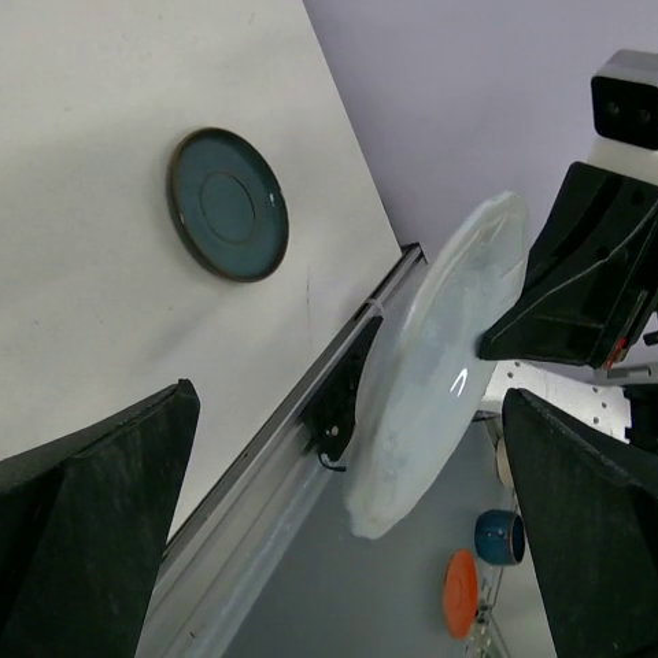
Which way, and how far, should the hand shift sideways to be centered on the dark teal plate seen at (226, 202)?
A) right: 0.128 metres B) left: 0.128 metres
B)
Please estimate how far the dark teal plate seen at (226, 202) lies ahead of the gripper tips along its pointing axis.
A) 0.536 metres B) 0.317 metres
B)
